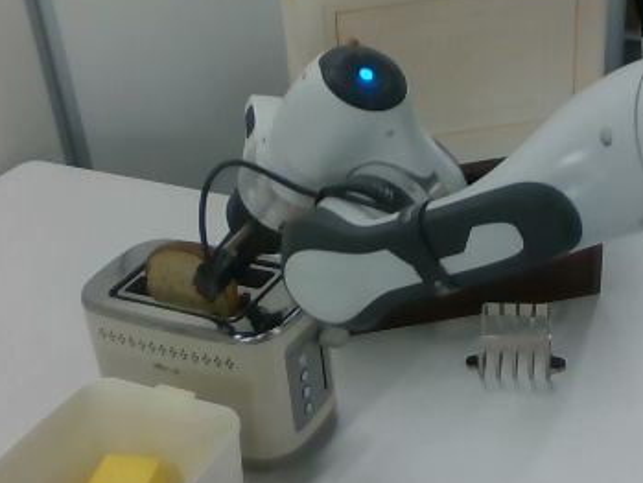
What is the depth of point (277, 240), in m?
1.006
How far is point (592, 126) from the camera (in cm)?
70.8
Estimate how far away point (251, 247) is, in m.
1.021
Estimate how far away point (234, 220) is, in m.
1.013
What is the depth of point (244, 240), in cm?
101.7
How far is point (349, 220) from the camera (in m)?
0.829
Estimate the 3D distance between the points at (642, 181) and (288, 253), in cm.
27.6
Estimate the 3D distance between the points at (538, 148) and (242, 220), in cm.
35.0
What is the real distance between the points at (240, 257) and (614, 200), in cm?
42.1
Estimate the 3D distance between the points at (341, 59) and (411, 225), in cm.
16.4
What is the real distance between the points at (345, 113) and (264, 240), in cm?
20.1
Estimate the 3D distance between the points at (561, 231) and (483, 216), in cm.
5.2
